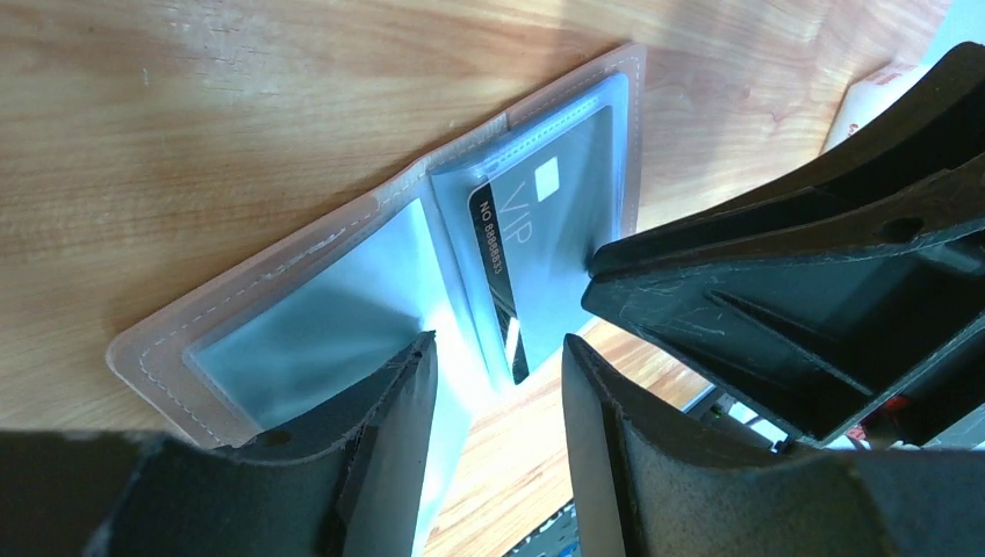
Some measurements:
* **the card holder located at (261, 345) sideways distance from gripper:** Left by 0.051 meters.
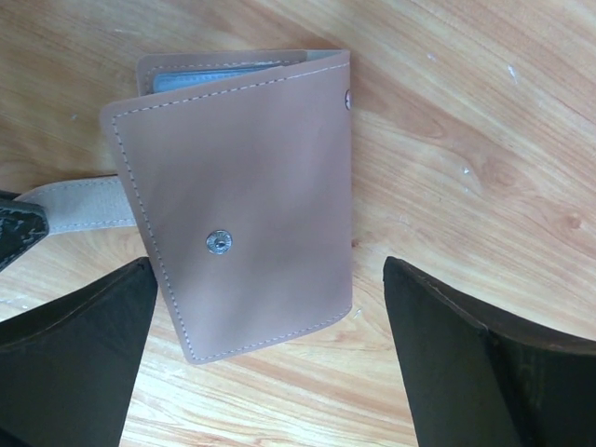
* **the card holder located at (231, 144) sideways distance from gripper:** Left by 0.006 meters.
